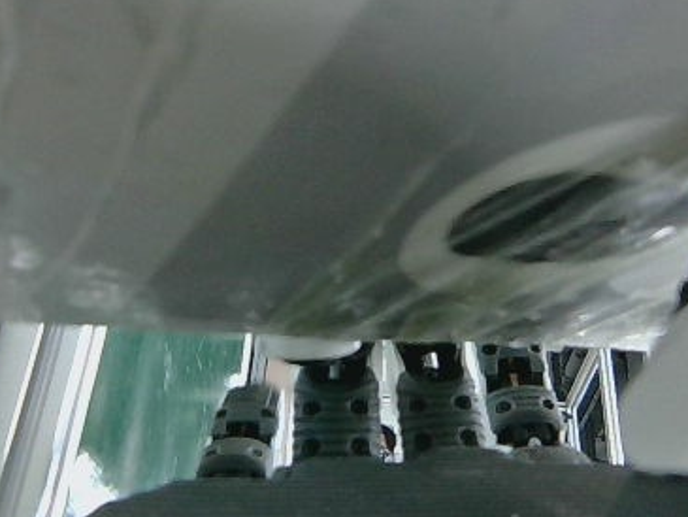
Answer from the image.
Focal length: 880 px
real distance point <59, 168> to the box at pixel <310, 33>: 3.2 centimetres
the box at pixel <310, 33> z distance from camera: 7.7 centimetres
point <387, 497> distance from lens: 8.8 centimetres
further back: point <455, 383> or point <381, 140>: point <455, 383>
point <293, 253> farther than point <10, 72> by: 3.2 centimetres
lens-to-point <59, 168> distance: 9.1 centimetres
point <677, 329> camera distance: 8.1 centimetres
